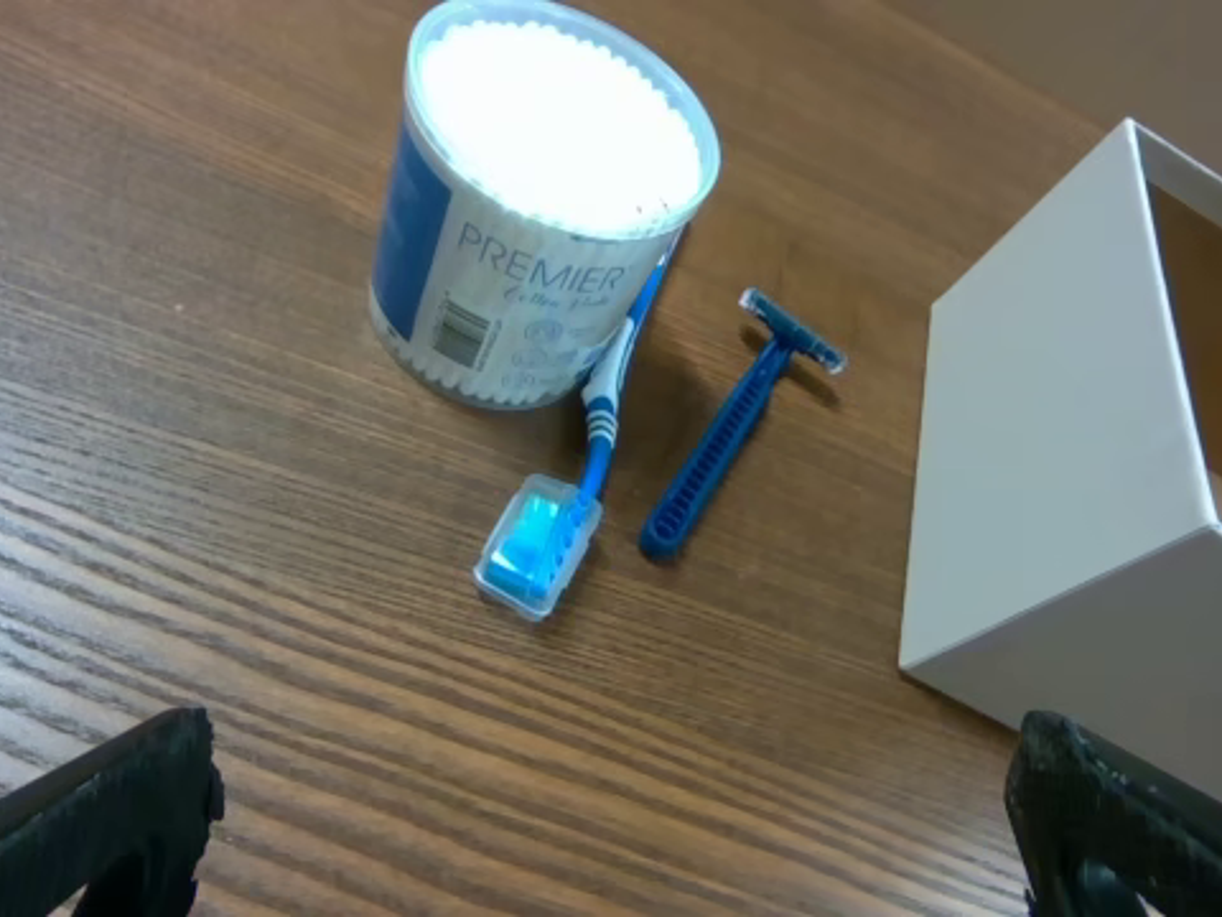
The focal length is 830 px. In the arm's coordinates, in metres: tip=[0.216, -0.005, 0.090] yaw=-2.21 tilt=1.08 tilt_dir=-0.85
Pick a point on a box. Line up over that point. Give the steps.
Box: pixel (1167, 589)
Spot straight below the gripper: (429, 868)
Gap right in the picture ~ 0.146 m
Gap up in the picture ~ 0.058 m
Picture right, in the arm's axes = (cos(yaw), sin(yaw)) = (cos(-2.21), sin(-2.21)) = (-0.597, -0.803)
Picture up, in the arm's axes = (-sin(yaw), cos(yaw)) = (0.803, -0.597)
Move = gap right * picture right + gap up * picture up = 0.146 * (-0.597, -0.803) + 0.058 * (0.803, -0.597) = (-0.041, -0.152) m
Goal = tip + move = (0.216, -0.005) + (-0.041, -0.152) = (0.175, -0.157) m
Length of the move = sqrt((-0.041)**2 + (-0.152)**2) = 0.157 m
Lined up already (within 0.02 m)? 0.157 >= 0.02, so no
